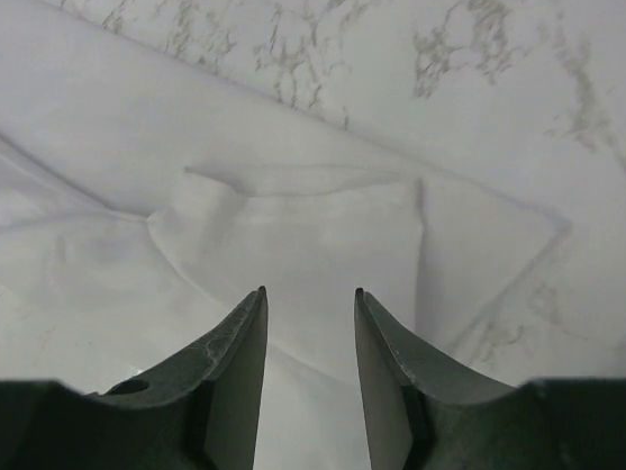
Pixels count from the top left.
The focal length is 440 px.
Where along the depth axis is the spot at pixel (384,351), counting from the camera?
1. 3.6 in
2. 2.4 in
1
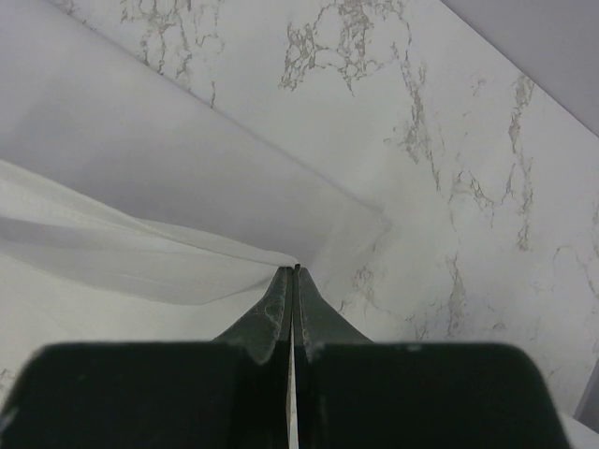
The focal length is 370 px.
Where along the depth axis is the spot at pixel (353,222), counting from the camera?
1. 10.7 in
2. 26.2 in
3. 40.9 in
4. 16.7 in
1
